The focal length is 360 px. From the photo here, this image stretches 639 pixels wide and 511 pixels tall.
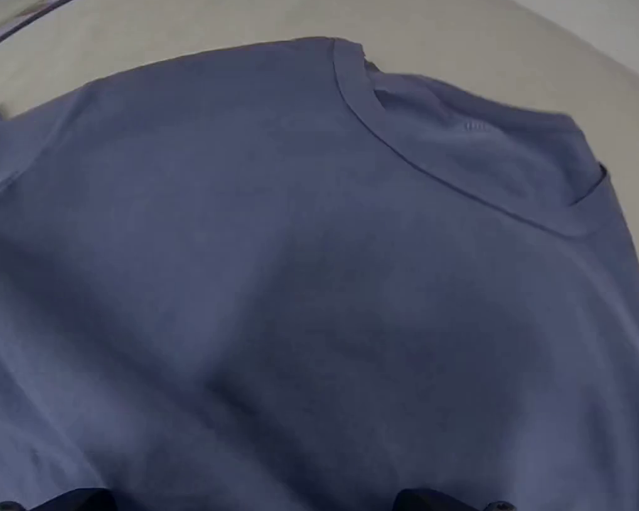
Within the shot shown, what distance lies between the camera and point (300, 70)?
19.8 cm

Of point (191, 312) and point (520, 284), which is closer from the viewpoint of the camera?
point (191, 312)

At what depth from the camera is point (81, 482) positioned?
0.290 feet

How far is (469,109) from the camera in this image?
204mm

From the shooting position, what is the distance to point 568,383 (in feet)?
0.419

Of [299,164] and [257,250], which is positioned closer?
[257,250]

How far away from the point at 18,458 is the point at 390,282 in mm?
169

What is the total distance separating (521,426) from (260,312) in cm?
11.7

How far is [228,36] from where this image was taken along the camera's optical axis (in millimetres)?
238

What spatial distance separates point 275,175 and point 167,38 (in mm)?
184

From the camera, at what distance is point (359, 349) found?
128mm

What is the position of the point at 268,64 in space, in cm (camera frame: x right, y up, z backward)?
(-2.5, 11.7, -19.9)

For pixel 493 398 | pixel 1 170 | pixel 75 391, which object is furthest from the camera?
pixel 1 170

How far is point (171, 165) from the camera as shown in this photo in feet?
0.513

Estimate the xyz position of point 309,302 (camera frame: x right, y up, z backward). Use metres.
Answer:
(-0.004, -0.018, -0.132)

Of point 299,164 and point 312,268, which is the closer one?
point 312,268

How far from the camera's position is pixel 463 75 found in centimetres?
24.9

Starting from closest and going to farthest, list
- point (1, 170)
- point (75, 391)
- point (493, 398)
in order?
1. point (75, 391)
2. point (493, 398)
3. point (1, 170)

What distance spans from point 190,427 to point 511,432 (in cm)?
12.5

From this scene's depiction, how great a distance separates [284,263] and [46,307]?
100 mm

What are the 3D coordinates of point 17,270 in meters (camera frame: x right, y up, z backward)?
(-0.133, 0.001, -0.120)

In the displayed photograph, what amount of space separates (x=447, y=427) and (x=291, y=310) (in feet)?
0.247

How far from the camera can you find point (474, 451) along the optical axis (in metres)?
0.117
